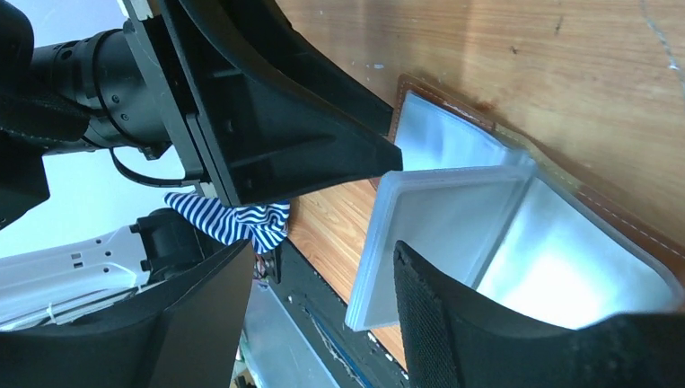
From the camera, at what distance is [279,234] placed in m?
0.423

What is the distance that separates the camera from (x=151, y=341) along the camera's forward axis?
0.220 ft

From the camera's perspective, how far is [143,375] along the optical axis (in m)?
0.064

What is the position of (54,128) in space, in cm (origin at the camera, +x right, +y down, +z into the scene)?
(-13.4, -3.0, 17.5)

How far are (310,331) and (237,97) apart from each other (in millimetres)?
350

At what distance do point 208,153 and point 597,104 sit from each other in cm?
15.2

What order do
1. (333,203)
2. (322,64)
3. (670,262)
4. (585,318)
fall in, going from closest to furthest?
(670,262), (585,318), (322,64), (333,203)

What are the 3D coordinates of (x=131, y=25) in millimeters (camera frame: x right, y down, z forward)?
(-82, -66, 148)

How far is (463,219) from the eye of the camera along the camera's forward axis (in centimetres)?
15.7

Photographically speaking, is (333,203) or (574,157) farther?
(333,203)

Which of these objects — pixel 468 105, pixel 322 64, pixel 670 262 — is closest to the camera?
pixel 670 262

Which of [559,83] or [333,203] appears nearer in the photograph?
[559,83]

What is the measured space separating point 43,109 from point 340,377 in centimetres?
35.3

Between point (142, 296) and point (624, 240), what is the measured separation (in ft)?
0.494

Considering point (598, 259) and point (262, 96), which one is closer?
point (598, 259)

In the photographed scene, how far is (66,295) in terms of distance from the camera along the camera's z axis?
0.389 m

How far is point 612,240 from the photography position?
0.447ft

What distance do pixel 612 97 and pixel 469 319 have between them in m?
0.100

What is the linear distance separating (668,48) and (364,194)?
0.186 metres

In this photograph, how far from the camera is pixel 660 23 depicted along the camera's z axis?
112 millimetres

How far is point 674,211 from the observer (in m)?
0.120

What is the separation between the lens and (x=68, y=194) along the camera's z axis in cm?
67.5

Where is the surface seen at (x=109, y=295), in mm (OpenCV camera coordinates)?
(-258, 111, 417)
